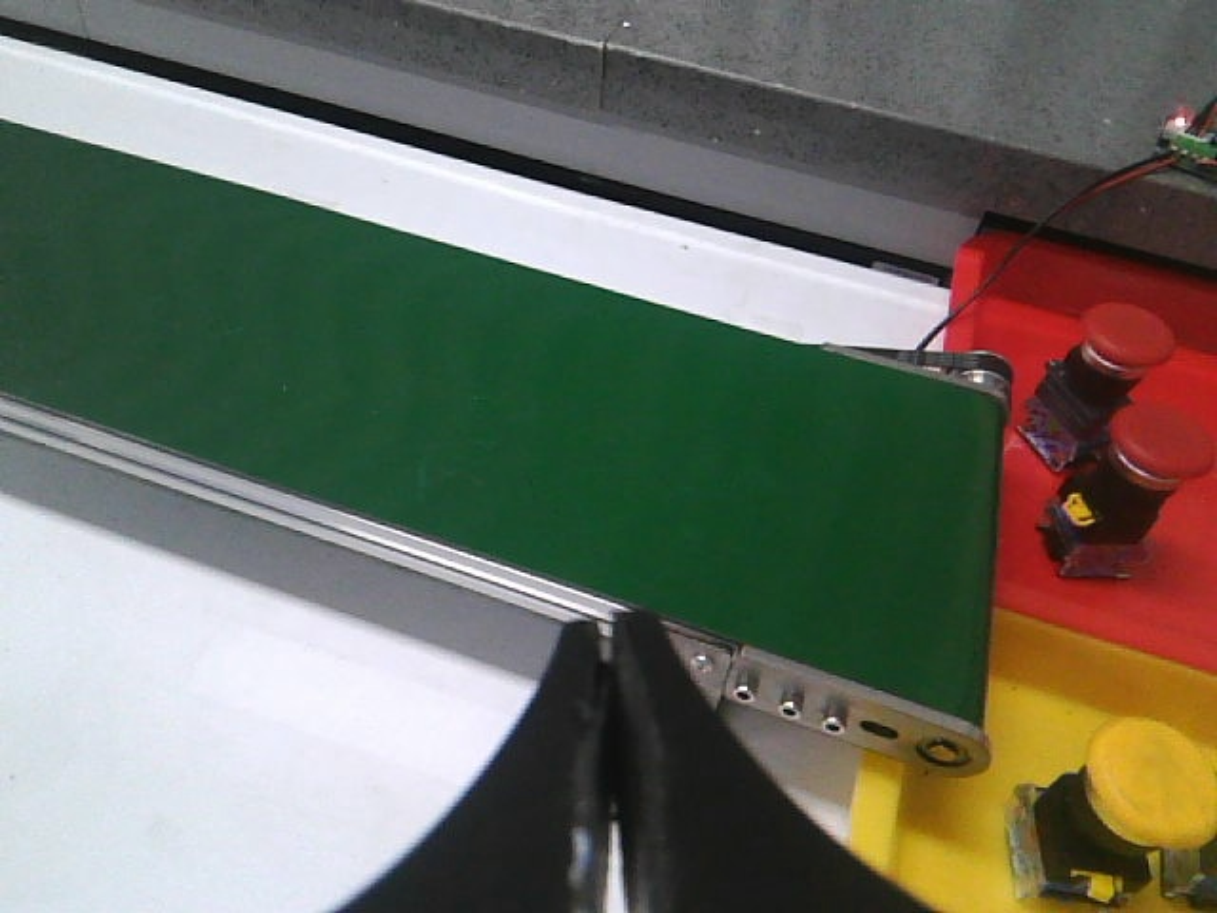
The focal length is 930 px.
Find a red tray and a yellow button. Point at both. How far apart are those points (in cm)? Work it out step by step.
Red tray: at (1181, 584), depth ≈ 40.7 cm
Yellow button: at (1151, 784), depth ≈ 26.6 cm
Difference across the image ≈ 10.1 cm
Depth difference = 40.7 - 26.6 = 14.1 cm
Straight-line distance = sqrt(difference across the image^2 + depth difference^2) = sqrt(10.1^2 + 14.1^2) = 17.3 cm
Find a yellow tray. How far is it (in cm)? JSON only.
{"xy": [932, 832], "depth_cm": 32.9}
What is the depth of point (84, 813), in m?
0.315
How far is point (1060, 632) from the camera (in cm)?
35.5
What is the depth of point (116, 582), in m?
0.375
